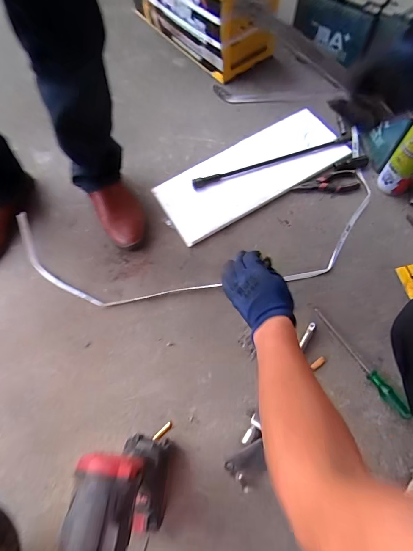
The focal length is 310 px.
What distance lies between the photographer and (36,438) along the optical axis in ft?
1.743

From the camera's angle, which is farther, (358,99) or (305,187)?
(305,187)

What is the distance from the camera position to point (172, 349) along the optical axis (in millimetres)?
585

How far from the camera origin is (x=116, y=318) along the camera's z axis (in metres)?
0.617

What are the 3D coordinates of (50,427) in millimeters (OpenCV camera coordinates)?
(-269, 262, 536)

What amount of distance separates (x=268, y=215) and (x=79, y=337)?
18.27 inches

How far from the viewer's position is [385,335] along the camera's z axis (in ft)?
1.854

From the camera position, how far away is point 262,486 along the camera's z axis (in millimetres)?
496

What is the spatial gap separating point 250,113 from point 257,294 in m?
0.473

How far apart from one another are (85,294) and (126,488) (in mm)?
400

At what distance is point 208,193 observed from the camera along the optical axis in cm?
70.8

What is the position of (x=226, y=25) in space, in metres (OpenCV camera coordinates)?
(0.042, -0.526, 0.654)

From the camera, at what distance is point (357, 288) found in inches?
23.80

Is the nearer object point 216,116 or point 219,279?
point 219,279

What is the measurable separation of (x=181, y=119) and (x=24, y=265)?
48.8 cm

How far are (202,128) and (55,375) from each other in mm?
625

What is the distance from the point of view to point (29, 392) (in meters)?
0.563

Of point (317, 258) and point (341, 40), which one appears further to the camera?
point (341, 40)

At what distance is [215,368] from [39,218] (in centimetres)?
47.6

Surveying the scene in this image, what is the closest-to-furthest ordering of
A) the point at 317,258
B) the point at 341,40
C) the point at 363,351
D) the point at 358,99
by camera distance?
the point at 358,99, the point at 363,351, the point at 317,258, the point at 341,40

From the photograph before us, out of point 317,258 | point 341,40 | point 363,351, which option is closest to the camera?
point 363,351

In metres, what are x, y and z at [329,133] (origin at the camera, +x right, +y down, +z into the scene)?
(0.284, -0.329, 0.722)

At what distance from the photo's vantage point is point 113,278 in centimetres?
65.0
